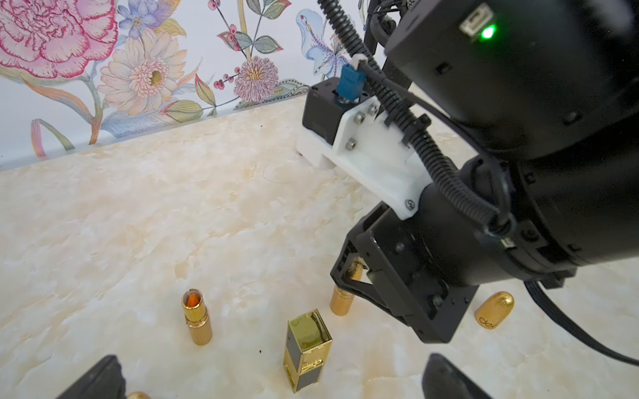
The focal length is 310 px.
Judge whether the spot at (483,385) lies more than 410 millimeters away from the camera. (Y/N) N
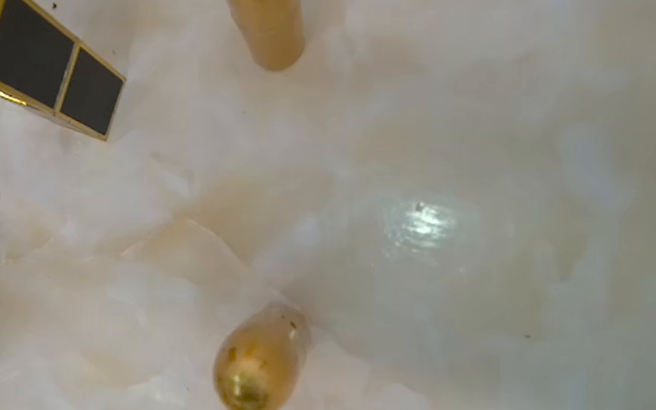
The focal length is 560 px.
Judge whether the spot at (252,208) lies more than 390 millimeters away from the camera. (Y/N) N
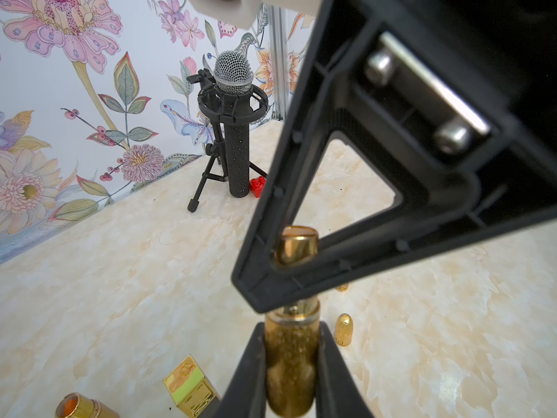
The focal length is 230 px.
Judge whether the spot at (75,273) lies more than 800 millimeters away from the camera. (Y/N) N
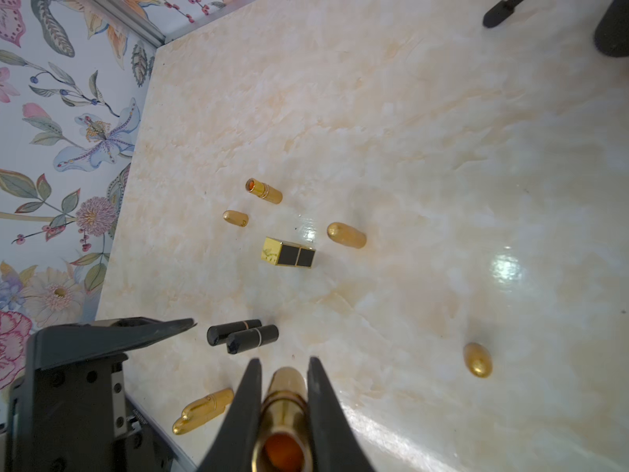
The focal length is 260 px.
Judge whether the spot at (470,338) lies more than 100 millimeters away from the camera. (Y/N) Y
